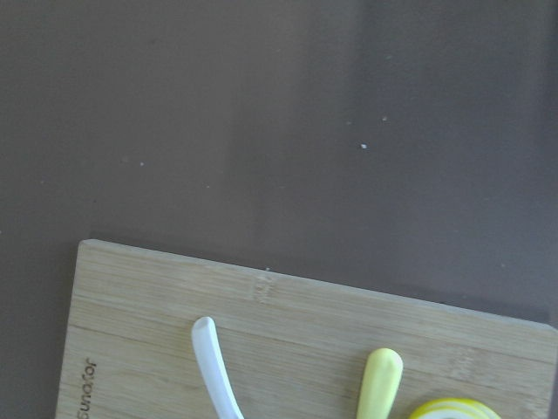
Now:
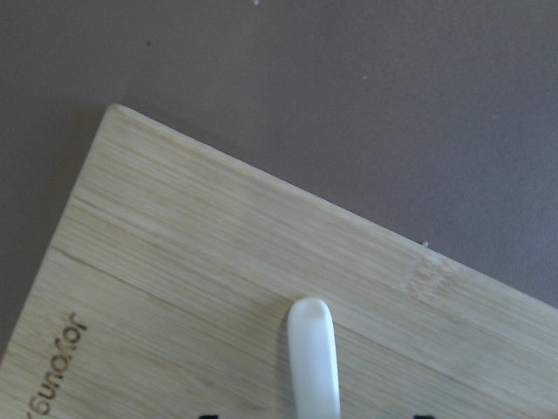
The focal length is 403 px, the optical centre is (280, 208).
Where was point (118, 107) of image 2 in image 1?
[83, 242]
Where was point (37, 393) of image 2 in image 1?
[80, 409]
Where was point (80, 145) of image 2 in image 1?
[74, 265]
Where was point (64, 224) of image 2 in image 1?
[72, 311]
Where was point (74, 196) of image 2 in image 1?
[73, 294]
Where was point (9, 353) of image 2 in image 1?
[60, 390]
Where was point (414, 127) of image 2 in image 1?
[242, 204]
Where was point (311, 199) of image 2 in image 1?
[191, 262]
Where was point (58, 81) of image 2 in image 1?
[55, 234]
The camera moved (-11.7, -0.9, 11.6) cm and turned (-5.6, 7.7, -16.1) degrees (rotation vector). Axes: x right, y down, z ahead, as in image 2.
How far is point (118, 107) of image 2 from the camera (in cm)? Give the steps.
Same point in image 1: (83, 242)
Lens distortion: small
With the camera's turn undone = (83, 242) rotated by (5.6, -7.7, 16.1) degrees = (14, 135)
Parallax in x = 14 - 118 = -104 px
Pixels from centre = 14 - 280 = -266 px
Depth = (focal length · move right - pixels from centre · move ahead) / parallax = (403 · (-11.7) - (-266) · 11.6) / (-104) = (-4715.1 - (-3085.6)) / (-104) = -1629.5 / (-104) = 15.7 cm
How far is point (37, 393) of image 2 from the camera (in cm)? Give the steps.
Same point in image 1: (80, 409)
Lens distortion: small
With the camera's turn undone = (80, 409) rotated by (5.6, -7.7, 16.1) degrees = (-30, 305)
Parallax in y = 305 - 393 = -88 px
Pixels from centre = 305 - 208 = 97 px
Depth = (focal length · move down - pixels from centre · move ahead) / parallax = (403 · (-0.9) - 97 · 11.6) / (-88) = (-362.7 - 1125.2) / (-88) = -1487.9 / (-88) = 16.9 cm
